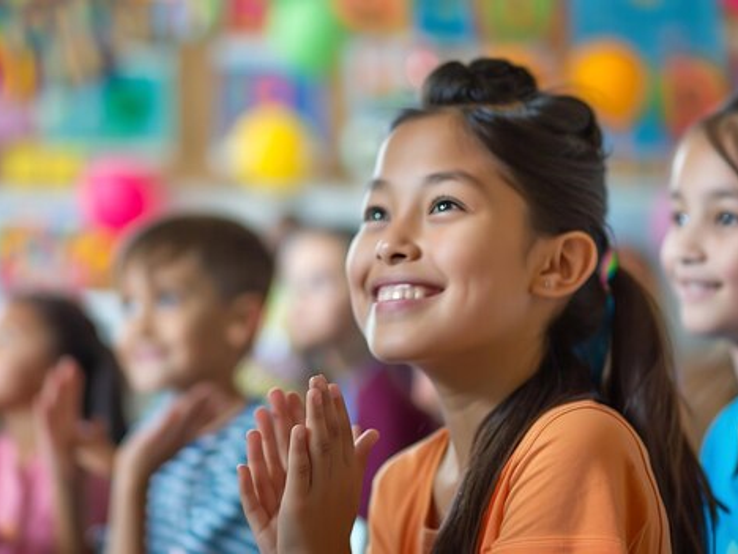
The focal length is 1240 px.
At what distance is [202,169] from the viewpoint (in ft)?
12.3

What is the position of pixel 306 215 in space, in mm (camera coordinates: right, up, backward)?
(-186, 184, -3711)

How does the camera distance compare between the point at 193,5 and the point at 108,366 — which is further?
the point at 193,5

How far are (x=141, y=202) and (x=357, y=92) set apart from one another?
783 mm

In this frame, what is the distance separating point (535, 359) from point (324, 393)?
0.74 feet

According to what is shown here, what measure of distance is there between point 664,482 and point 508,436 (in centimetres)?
16

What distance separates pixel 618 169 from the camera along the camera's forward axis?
404 centimetres

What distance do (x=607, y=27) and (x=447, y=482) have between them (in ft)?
10.3

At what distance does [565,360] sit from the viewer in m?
1.10

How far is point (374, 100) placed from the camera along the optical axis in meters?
3.87

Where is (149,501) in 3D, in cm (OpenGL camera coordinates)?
(-27, -28, -154)

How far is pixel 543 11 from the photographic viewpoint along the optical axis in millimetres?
3933

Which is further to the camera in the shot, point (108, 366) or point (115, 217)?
point (115, 217)

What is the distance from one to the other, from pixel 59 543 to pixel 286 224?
1519 mm

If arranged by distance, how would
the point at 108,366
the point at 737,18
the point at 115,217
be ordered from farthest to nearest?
the point at 737,18 → the point at 115,217 → the point at 108,366

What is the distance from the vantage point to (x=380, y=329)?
104 cm

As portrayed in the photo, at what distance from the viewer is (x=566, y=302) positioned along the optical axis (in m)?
1.11

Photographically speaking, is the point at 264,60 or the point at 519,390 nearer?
the point at 519,390

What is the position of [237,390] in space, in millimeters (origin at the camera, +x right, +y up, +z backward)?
(-178, -154, -1677)

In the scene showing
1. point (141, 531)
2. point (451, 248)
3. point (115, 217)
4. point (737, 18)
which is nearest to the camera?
point (451, 248)

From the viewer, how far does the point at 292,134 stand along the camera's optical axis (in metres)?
3.64

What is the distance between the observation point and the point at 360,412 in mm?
2012

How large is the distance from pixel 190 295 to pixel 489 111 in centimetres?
68
